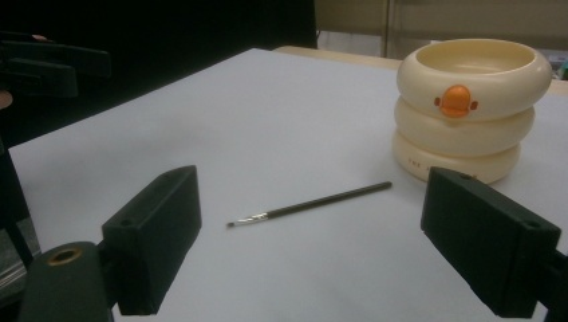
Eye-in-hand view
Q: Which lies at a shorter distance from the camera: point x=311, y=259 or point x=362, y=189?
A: Point x=311, y=259 is nearer.
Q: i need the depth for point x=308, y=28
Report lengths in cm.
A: I'd say 140.1 cm.
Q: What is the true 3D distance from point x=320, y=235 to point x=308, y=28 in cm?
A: Somewhere around 136.1 cm.
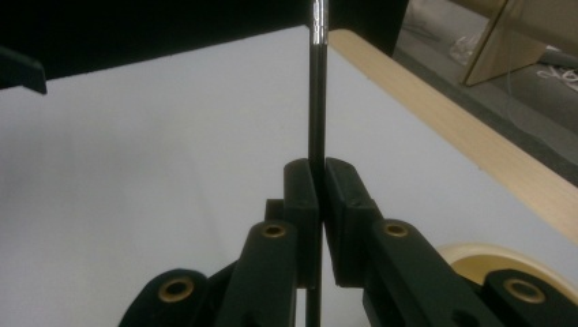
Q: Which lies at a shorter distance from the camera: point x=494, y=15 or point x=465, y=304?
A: Point x=465, y=304 is nearer.
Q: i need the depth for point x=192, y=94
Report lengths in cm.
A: I'd say 41.2 cm.
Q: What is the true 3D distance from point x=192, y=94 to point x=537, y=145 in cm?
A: Somewhere around 158.3 cm.
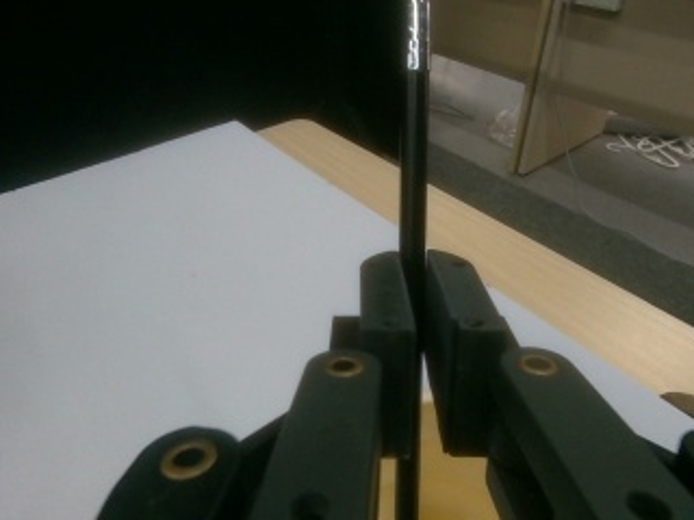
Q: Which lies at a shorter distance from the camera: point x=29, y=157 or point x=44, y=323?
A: Point x=44, y=323 is nearer.
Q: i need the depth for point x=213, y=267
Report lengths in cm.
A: I'd say 38.4 cm.
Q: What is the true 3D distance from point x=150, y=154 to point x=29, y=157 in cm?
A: Somewhere around 35.4 cm.
